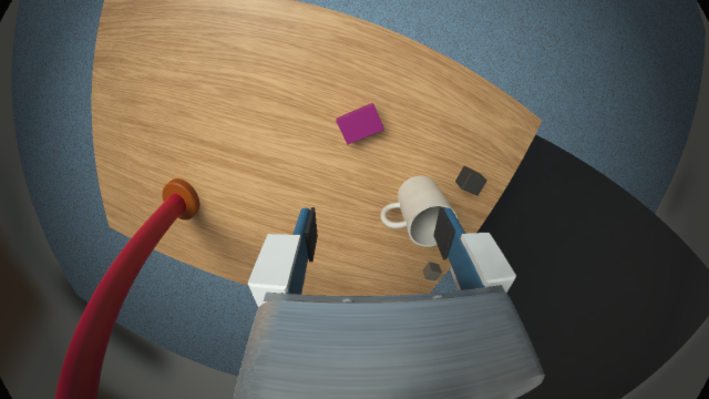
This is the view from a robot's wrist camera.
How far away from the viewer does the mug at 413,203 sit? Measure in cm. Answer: 36.4 cm
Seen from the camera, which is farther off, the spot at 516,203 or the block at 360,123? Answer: The spot at 516,203
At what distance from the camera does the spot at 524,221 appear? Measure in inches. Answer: 27.0 in
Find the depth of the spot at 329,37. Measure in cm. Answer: 30.3 cm
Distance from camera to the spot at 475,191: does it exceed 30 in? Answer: Nope
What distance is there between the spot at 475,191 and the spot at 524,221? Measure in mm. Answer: 462 mm
